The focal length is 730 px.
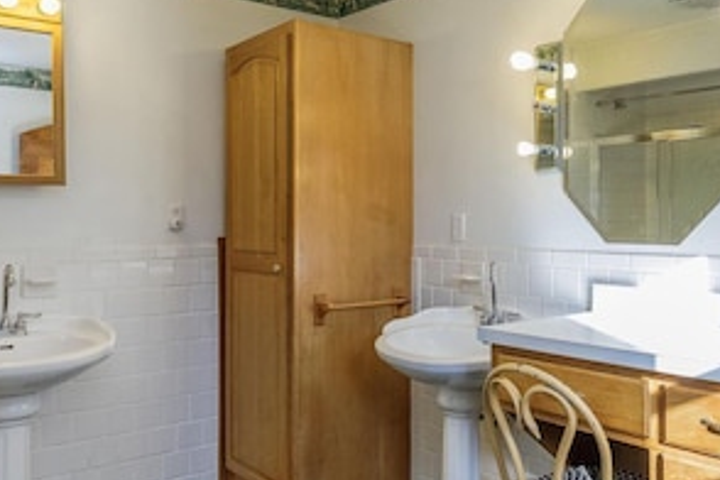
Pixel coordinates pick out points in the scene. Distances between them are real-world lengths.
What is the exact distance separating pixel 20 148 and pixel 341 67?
1235 millimetres

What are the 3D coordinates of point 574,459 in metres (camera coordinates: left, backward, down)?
(-0.73, -2.42, 0.74)

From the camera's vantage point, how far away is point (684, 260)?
7.05 ft

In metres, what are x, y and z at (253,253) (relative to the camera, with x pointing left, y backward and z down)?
(0.43, -3.06, 0.05)

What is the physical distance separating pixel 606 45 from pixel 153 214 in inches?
75.7

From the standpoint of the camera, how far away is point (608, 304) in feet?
7.62

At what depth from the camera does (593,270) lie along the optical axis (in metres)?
2.43

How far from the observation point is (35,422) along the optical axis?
290 centimetres

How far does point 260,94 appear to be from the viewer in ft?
9.87

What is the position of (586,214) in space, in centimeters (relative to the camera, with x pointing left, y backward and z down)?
(-79, -246, -9)

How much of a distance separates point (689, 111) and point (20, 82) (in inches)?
92.5

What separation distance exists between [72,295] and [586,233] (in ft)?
6.46

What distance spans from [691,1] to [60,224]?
2.39 m

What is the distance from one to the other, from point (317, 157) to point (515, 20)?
0.92 meters

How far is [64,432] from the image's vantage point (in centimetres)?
295

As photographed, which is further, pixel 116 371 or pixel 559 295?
pixel 116 371

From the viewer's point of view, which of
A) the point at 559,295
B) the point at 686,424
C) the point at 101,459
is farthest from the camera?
the point at 101,459

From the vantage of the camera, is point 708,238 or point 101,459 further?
point 101,459

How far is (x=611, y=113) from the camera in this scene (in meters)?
2.40

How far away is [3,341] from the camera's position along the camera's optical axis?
2662mm

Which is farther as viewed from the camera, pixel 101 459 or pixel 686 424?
pixel 101 459

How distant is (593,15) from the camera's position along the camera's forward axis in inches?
95.4

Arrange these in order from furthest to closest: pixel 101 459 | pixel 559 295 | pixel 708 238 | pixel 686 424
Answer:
pixel 101 459 → pixel 559 295 → pixel 708 238 → pixel 686 424
